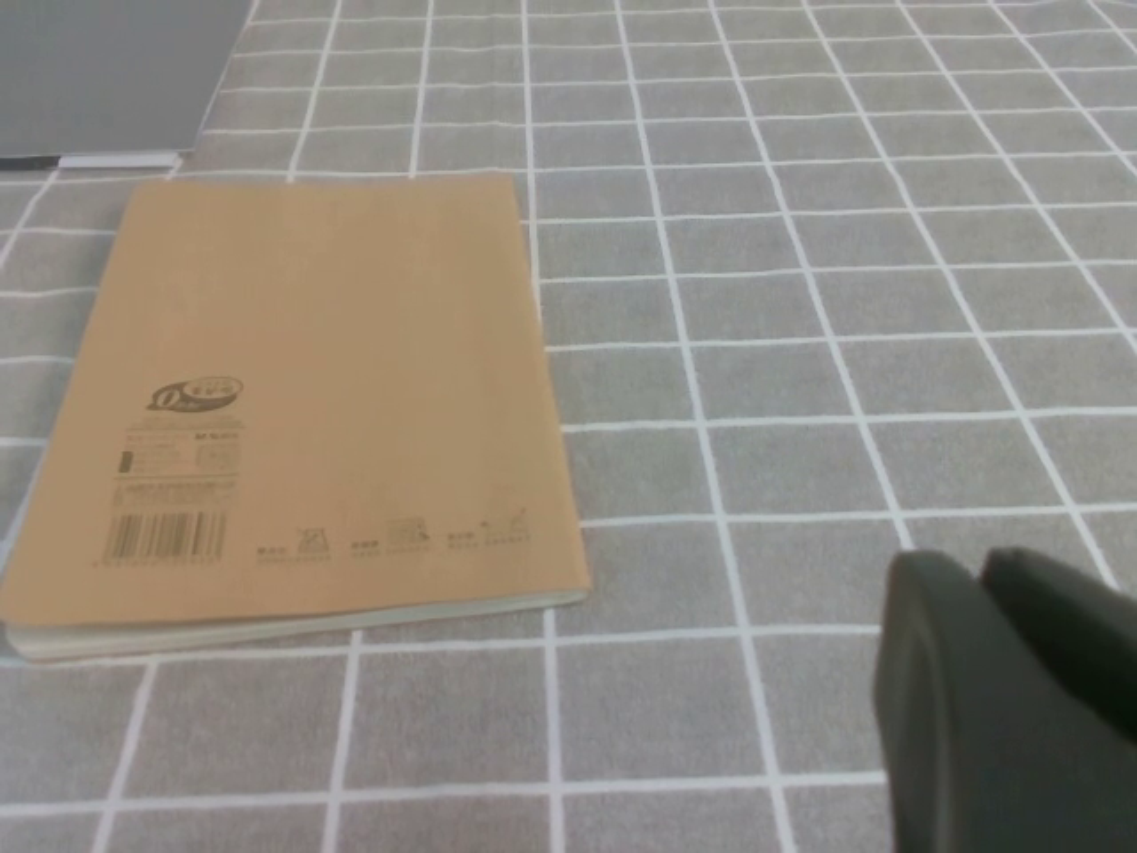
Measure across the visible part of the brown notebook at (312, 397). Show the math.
Actual size ≈ 15.3 cm
Endpoints: (55, 427), (548, 371)
Size in the image = √((548 − 55)² + (427 − 371)²) = 496 px
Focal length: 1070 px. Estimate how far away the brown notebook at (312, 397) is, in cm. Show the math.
Depth = focal length × actual size / size in the image = 1070 × 15.3 / 496 = 33.0 cm
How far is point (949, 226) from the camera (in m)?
0.416
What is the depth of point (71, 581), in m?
0.287
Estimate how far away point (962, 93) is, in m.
0.496
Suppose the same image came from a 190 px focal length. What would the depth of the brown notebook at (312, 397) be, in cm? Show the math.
Depth = focal length × actual size / size in the image = 190 × 15.3 / 496 = 5.9 cm
